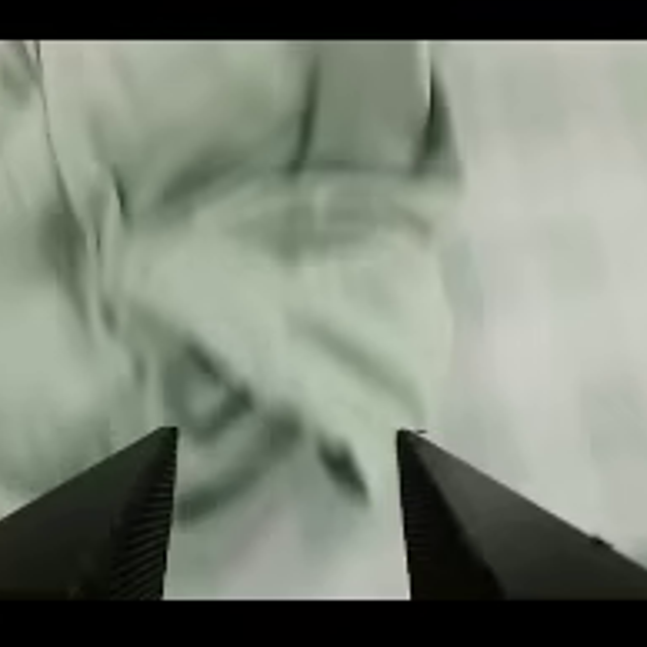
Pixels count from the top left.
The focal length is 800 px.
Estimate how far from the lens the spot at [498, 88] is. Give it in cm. Somewhere near 41.8 centimeters.
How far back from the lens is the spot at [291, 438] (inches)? The depth is 13.8 inches.
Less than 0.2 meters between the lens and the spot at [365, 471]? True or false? False
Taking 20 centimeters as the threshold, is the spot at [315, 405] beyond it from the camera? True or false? True
